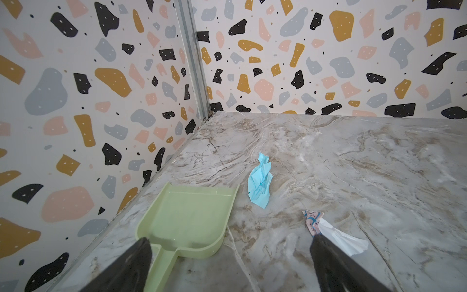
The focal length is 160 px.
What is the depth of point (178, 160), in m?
0.358
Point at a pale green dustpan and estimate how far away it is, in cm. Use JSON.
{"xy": [186, 217], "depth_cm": 24.5}
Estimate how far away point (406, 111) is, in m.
0.398
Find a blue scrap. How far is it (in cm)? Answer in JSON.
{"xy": [260, 182], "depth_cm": 25.9}
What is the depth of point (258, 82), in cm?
47.5
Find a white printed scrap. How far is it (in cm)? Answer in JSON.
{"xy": [336, 235], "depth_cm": 18.9}
